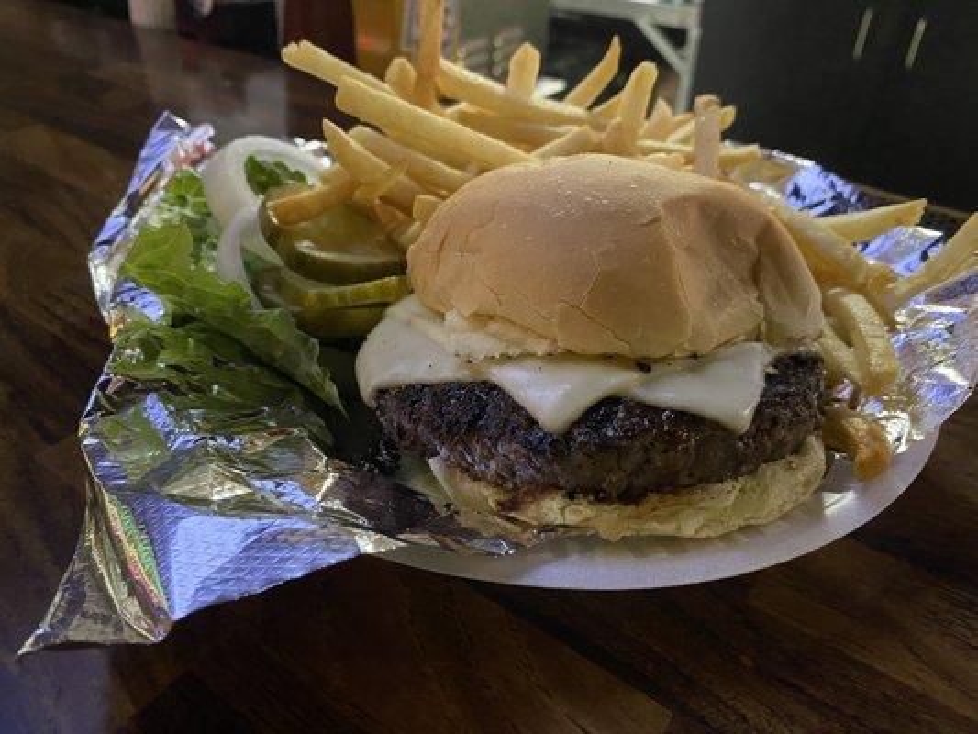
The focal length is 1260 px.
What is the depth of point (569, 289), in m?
0.32
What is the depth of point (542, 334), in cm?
32.4
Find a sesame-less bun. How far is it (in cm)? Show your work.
Position in the image: (617, 261)
Endpoints: (419, 239), (815, 287)
Size in the image = √((815 - 419)² + (287 - 239)²) = 399 px
Physical size ≈ 10.5 cm
Distance = focal length · physical size / size in the image = 1260 · 10.5 / 399 = 33.2 cm
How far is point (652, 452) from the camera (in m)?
0.31
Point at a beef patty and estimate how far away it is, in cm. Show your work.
Position in the image: (600, 437)
Endpoints: (388, 437), (817, 426)
Size in the image = √((817 - 388)² + (437 - 426)²) = 429 px
Physical size ≈ 10.8 cm
Distance = focal length · physical size / size in the image = 1260 · 10.8 / 429 = 31.7 cm
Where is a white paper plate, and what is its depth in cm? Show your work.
Position in the image: (687, 556)
Endpoints: (384, 556), (912, 479)
Size in the image = √((912 - 384)² + (556 - 479)²) = 534 px
Physical size ≈ 13.1 cm
Distance = focal length · physical size / size in the image = 1260 · 13.1 / 534 = 30.9 cm
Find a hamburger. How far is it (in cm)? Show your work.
Position in the image: (606, 353)
Endpoints: (386, 316), (822, 389)
Size in the image = √((822 - 386)² + (389 - 316)²) = 442 px
Physical size ≈ 11.4 cm
Distance = focal length · physical size / size in the image = 1260 · 11.4 / 442 = 32.5 cm
